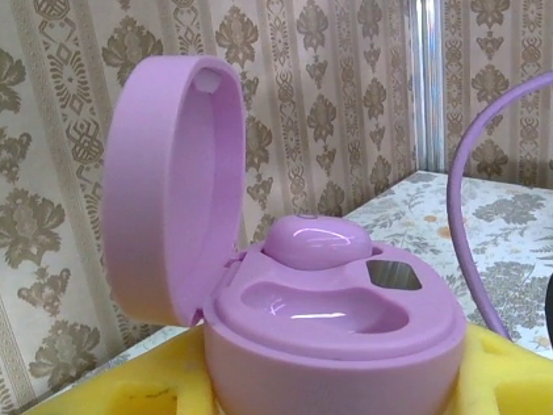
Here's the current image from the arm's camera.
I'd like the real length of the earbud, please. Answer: Estimated 2.0 centimetres.
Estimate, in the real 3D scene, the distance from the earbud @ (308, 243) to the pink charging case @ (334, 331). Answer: Close to 2.8 centimetres.
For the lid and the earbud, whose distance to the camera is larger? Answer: The earbud is further.
